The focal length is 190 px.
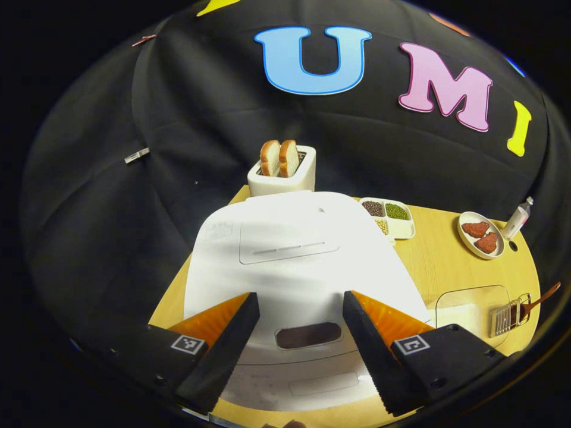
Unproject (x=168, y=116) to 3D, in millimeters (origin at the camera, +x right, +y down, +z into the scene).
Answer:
(-413, -385, 485)

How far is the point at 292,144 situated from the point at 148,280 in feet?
2.753

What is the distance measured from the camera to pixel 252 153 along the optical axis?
0.589 meters

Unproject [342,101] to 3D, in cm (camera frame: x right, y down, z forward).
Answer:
(14.9, -35.6, 42.4)

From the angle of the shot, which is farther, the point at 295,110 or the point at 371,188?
the point at 371,188

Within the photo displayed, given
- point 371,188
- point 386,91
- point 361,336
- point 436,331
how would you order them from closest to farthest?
point 436,331
point 361,336
point 386,91
point 371,188

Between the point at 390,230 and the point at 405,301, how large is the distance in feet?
1.117

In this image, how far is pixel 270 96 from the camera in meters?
0.452

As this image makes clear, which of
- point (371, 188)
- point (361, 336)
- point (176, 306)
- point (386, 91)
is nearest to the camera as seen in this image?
point (361, 336)

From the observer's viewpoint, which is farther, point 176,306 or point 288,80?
point 288,80

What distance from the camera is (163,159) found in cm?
58.9

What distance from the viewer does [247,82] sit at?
0.425 m

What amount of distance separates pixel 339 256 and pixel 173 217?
2.470 feet

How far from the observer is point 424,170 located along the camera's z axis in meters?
0.481

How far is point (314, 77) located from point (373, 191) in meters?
0.451

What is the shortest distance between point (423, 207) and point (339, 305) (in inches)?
24.58

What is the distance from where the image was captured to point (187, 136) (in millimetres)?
552

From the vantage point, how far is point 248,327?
118 millimetres

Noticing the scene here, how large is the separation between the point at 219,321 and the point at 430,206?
74.4 cm

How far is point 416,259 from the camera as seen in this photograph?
0.375 m

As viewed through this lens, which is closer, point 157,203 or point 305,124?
point 305,124

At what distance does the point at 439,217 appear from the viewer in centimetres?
47.8

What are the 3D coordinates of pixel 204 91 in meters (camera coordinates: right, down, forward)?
(-0.264, -0.435, 0.440)
